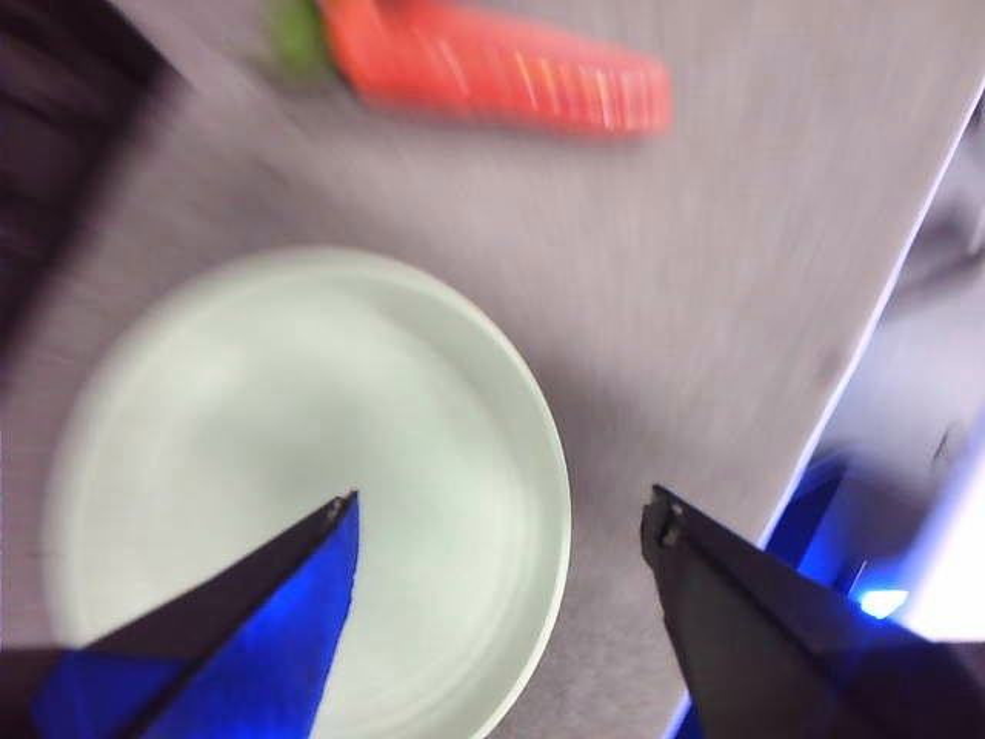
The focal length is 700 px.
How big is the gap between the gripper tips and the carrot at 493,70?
About 21.2 cm.
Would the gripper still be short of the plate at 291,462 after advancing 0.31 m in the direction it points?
Nope.
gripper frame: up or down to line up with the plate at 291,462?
In the gripper's own frame, the vertical direction toward the plate at 291,462 is down.
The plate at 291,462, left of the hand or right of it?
My answer: left.
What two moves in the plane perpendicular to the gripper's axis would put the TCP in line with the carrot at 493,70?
It's 0.4 cm to the left and 8.6 cm up.
